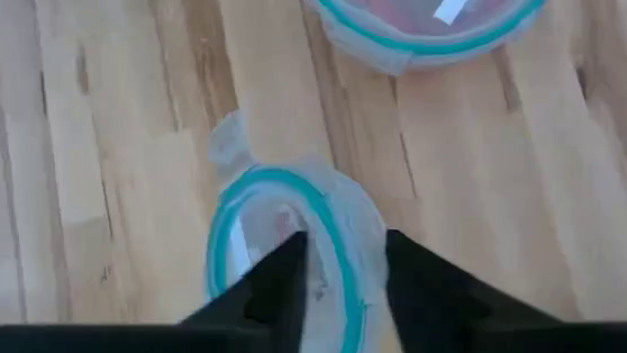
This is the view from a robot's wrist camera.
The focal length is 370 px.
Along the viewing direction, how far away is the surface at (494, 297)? About 6.6 cm
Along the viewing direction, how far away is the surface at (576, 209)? About 26.0 cm
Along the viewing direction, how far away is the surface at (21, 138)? About 32.9 cm
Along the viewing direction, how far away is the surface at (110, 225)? About 30.7 cm
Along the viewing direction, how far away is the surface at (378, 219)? About 27.8 cm
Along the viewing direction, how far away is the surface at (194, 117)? About 31.1 cm
